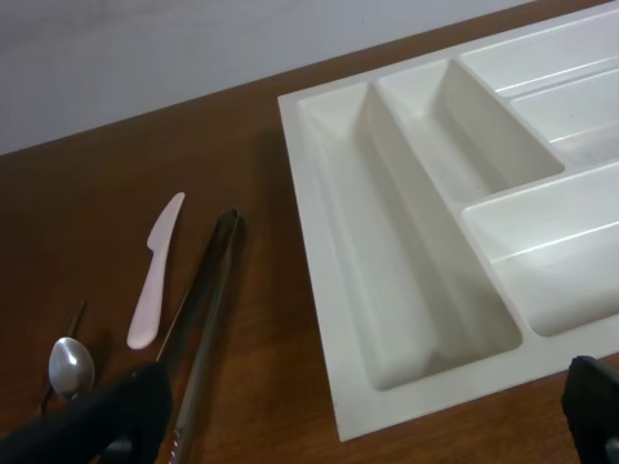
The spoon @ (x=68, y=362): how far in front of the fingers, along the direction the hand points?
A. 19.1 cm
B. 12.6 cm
B

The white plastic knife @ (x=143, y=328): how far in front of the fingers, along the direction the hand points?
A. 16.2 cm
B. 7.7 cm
A

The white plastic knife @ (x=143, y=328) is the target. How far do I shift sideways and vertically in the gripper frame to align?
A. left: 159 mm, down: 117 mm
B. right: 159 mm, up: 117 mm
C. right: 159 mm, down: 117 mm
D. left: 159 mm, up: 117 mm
A

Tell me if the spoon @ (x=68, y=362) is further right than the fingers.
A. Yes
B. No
B

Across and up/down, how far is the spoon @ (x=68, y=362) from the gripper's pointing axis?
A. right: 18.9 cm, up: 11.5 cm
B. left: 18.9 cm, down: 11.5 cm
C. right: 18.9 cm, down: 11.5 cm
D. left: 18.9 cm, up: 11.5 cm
B

